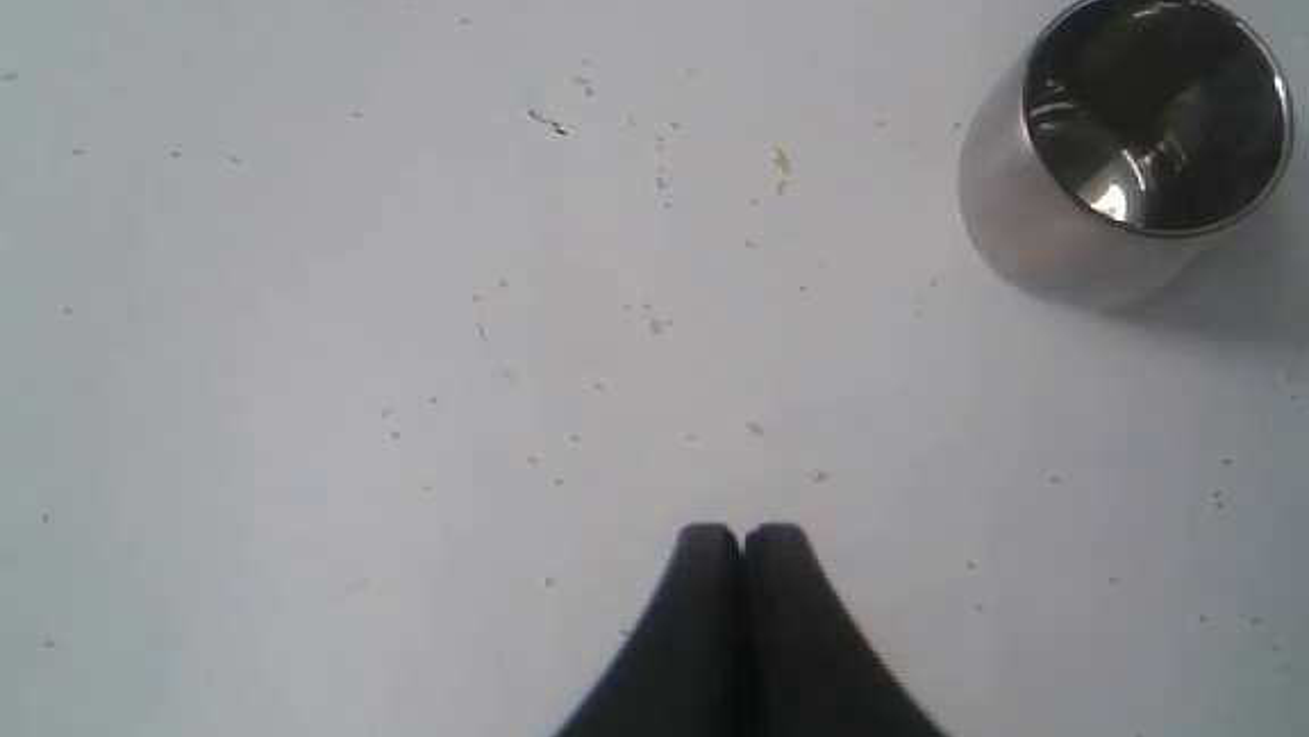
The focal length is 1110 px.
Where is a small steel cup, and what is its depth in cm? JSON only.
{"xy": [1132, 137], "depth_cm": 33.0}
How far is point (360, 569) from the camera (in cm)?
30.8
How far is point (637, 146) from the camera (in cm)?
34.5
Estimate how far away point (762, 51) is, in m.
0.356
